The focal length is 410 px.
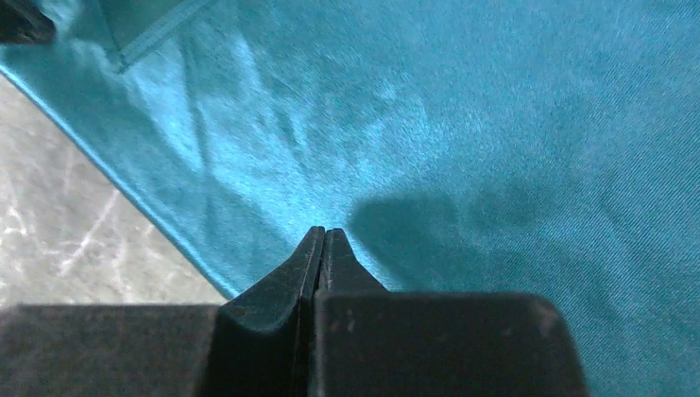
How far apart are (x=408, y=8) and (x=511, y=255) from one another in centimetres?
9.3

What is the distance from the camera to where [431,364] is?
31mm

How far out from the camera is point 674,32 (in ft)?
0.371

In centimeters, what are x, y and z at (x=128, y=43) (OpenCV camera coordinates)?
(-11.3, -7.9, 20.4)

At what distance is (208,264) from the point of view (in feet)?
0.648

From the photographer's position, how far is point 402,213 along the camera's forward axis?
154mm

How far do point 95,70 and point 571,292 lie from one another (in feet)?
0.807

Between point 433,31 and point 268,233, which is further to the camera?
point 268,233

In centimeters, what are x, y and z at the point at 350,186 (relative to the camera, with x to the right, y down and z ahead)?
(0.0, -0.5, 16.1)

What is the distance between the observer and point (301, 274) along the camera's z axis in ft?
0.322

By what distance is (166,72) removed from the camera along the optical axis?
0.195 meters

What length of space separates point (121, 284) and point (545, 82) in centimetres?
23.5

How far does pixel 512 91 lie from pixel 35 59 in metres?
0.259

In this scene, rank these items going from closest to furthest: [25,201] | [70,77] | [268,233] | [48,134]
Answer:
[268,233], [70,77], [48,134], [25,201]

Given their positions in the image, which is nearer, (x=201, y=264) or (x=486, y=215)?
(x=486, y=215)

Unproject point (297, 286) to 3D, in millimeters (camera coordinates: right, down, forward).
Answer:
(-12, 19, 90)

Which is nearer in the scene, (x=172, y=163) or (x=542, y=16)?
(x=542, y=16)

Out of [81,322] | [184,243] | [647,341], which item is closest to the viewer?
[81,322]

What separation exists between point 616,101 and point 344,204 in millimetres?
97

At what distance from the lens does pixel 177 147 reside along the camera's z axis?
0.199m

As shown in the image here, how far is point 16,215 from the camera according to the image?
0.273 m

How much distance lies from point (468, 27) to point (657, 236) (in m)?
0.087

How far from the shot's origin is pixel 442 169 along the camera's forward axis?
145 mm
